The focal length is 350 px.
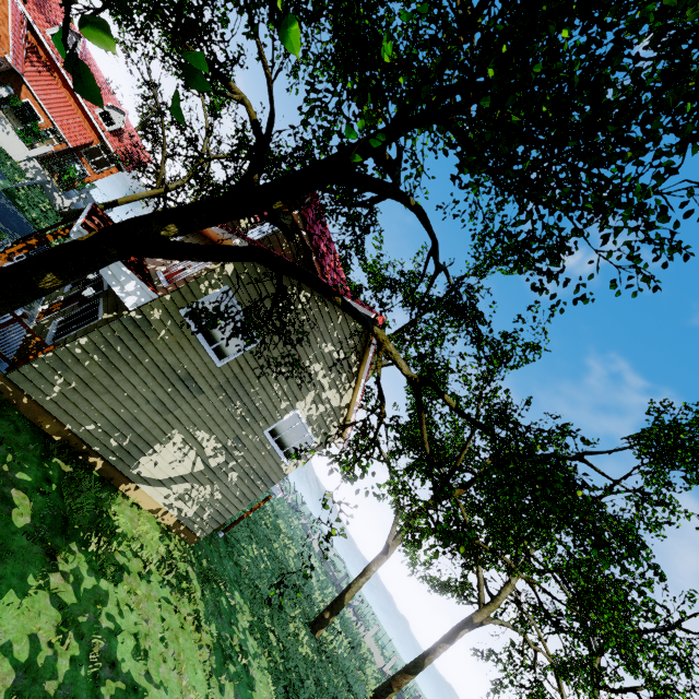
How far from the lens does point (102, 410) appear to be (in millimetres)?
8938

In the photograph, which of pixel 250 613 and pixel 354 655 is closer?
pixel 250 613

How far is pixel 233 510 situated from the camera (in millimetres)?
12547

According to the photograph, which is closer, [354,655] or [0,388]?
[0,388]

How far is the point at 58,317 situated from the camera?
9.89 m

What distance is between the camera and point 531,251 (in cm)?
517

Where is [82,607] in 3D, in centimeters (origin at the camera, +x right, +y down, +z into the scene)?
(-484, 468, 633)

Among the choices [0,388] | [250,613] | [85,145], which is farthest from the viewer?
[85,145]

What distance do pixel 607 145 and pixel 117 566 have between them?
11.5 meters

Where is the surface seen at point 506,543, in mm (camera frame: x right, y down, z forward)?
(8731, 10799, 19469)

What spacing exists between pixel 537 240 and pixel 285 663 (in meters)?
16.9

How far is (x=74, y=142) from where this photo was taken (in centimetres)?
3275

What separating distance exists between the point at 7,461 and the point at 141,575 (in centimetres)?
409

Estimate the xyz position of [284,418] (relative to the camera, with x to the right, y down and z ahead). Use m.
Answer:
(-2.26, 2.41, 12.16)

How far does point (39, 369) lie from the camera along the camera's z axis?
792cm

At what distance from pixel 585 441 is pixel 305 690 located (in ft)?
50.0

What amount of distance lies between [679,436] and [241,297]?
16.3 metres

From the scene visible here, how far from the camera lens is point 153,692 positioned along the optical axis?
6.65m

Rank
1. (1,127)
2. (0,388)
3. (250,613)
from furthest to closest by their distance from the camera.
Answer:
(1,127) > (250,613) > (0,388)

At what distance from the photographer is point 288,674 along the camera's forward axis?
43.5 ft

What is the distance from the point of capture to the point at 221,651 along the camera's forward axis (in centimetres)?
980

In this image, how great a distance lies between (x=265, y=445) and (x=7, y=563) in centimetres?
712

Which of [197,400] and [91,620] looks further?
[197,400]
